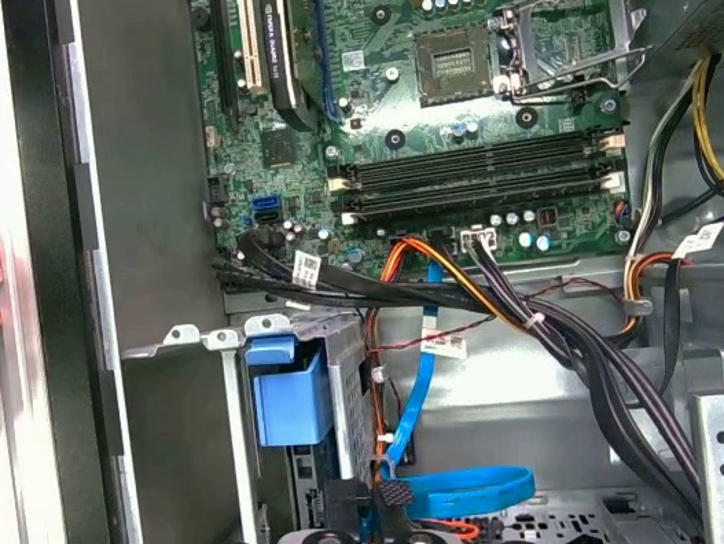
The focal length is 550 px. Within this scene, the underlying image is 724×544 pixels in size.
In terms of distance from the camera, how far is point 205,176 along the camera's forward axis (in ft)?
1.112

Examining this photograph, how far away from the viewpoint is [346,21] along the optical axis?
0.333m

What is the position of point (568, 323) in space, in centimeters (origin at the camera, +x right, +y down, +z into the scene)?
(9.6, 2.4, 25.9)

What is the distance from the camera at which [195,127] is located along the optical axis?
13.23 inches

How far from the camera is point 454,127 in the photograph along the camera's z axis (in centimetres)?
31.6

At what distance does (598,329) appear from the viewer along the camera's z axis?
1.048 ft

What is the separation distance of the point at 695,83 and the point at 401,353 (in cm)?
21.2

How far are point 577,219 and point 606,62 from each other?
83 millimetres

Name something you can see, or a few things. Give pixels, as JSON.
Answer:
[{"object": "flat blue disk wire", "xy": [471, 486]}]

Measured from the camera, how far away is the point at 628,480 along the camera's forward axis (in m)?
0.323

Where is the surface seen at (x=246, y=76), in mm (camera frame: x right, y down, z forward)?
(-69, -118, 329)

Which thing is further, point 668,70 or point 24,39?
point 668,70

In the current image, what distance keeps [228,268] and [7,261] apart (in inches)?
8.20

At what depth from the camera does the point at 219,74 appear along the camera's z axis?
0.338 m

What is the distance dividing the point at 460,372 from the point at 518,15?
20.8cm

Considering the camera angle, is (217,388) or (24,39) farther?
(217,388)

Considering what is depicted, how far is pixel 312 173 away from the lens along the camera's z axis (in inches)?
13.20

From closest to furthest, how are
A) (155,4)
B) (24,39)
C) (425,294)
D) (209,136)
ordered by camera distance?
(24,39), (425,294), (155,4), (209,136)
